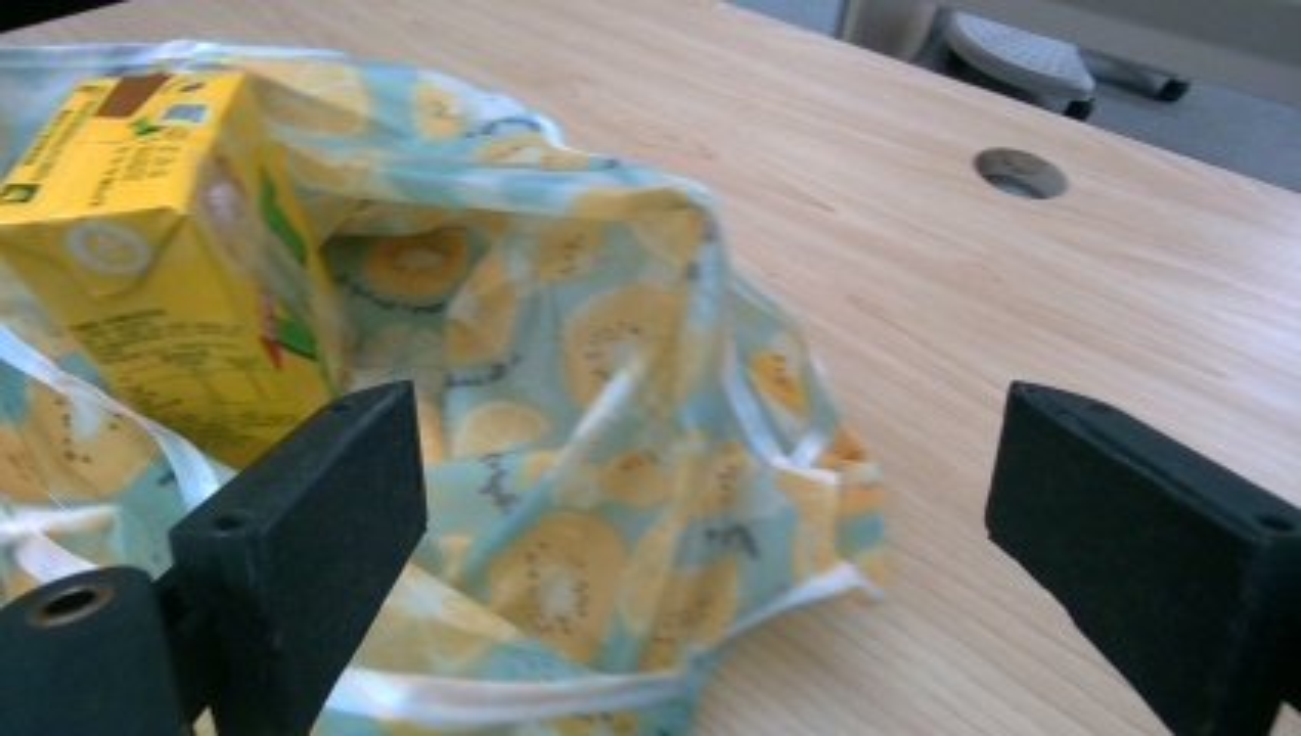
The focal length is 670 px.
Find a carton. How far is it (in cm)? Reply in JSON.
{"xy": [154, 243], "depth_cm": 14.8}
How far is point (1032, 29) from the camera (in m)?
1.20
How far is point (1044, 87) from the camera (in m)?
1.57
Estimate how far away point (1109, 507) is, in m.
0.08
